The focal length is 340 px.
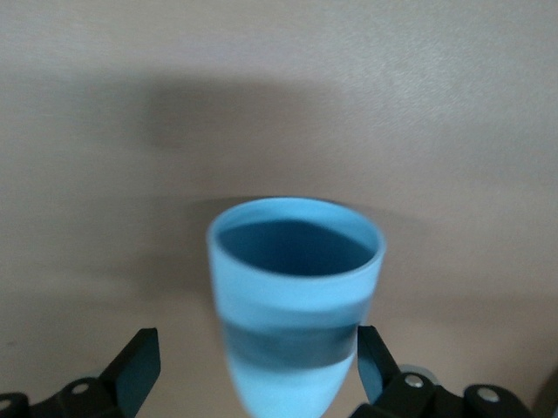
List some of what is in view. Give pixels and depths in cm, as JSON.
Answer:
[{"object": "cup", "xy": [296, 296], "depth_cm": 13.2}]

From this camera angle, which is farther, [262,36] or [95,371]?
[95,371]

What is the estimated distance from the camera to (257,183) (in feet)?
0.576

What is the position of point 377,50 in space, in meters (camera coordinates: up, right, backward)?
(0.073, 0.044, -0.153)

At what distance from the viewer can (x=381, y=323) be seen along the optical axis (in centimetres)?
20.3

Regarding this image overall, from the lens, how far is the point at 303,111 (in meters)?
0.163

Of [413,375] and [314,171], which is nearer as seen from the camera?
[413,375]

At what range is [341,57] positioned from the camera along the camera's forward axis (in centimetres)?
15.4

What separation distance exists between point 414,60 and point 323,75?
0.042 m

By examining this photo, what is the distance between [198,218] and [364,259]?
0.297 ft

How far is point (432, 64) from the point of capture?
0.154 m

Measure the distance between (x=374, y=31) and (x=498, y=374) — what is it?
0.719 feet

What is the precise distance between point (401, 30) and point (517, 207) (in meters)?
0.109

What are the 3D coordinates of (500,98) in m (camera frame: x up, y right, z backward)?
(0.053, 0.104, -0.158)

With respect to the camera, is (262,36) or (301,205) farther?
(301,205)

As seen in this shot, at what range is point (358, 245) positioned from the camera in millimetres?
175

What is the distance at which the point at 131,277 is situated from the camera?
19.7cm

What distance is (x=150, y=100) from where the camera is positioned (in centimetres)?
16.3
